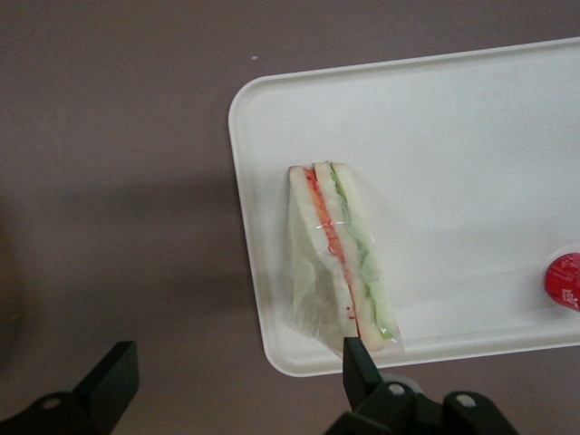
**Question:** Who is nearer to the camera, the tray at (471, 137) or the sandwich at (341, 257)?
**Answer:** sandwich

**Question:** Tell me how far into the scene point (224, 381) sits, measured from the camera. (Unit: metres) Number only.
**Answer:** 0.344

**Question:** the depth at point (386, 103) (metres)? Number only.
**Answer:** 0.283

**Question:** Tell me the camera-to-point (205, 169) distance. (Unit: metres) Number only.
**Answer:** 0.296

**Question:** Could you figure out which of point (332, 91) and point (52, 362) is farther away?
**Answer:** point (52, 362)

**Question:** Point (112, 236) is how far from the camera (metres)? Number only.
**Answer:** 0.309

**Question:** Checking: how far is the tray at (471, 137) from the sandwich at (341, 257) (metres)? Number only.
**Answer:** 0.153

